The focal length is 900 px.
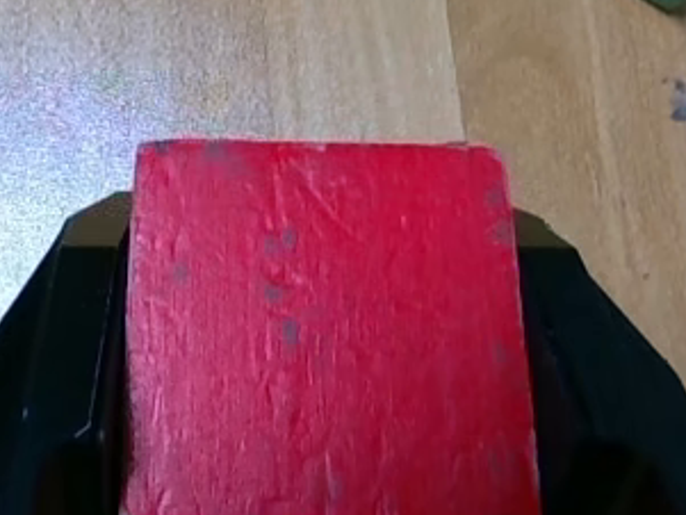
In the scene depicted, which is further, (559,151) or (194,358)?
(559,151)

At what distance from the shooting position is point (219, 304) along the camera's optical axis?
92mm

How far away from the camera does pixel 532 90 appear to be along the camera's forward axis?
0.485 feet

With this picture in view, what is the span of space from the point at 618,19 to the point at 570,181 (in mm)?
31

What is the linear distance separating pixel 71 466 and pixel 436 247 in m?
0.04

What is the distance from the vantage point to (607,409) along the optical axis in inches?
3.53

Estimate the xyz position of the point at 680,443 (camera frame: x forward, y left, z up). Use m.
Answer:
(0.087, -0.030, -0.016)

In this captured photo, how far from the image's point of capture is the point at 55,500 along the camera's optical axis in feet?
0.25

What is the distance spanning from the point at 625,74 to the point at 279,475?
9.5cm

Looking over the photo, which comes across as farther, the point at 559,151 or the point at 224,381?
the point at 559,151

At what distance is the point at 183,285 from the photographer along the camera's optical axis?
92 millimetres

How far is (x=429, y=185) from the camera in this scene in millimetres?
99

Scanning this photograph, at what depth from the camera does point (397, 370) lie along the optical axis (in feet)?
0.30

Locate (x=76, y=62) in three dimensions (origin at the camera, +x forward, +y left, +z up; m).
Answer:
(0.142, 0.044, 0.032)

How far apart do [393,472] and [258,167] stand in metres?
0.03

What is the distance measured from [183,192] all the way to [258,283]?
0.042 ft

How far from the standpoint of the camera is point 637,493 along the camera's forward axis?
87 millimetres

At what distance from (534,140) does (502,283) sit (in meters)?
0.06

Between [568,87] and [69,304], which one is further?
[568,87]

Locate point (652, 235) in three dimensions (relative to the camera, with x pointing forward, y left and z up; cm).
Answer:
(14.2, -4.6, 0.4)

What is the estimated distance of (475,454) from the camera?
0.09 meters
